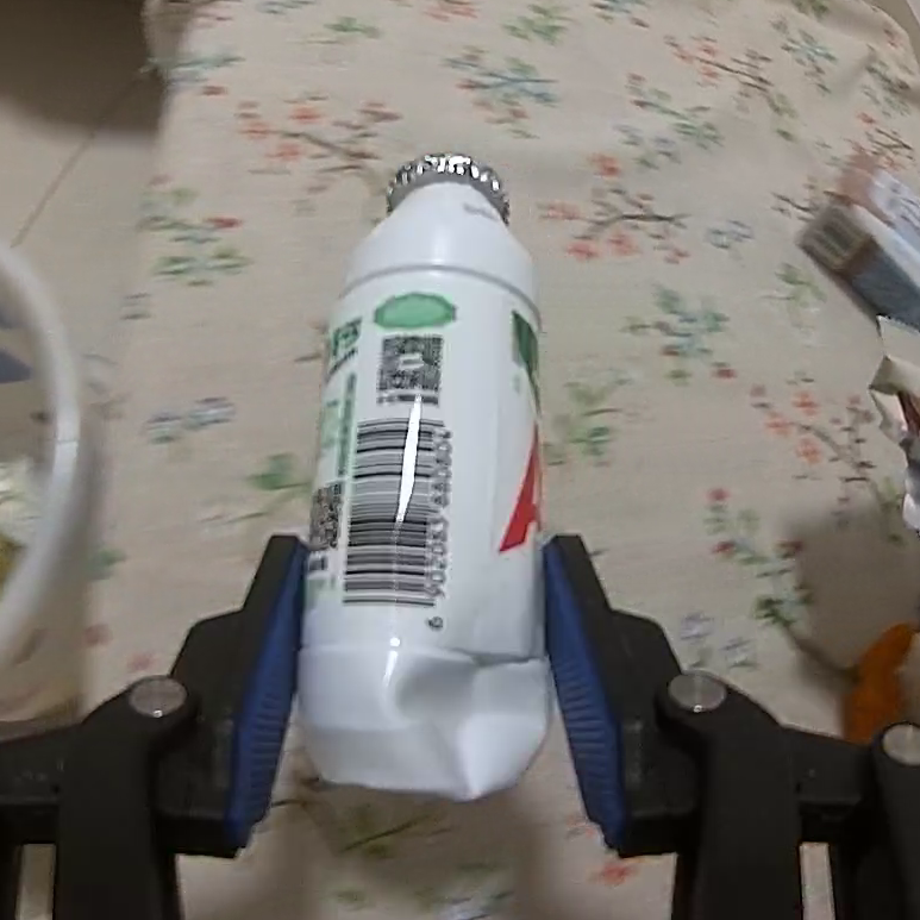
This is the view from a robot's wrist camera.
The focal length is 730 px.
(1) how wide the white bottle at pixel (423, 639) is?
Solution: About 3.5cm.
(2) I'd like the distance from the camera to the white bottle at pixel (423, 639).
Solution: About 9.3cm.
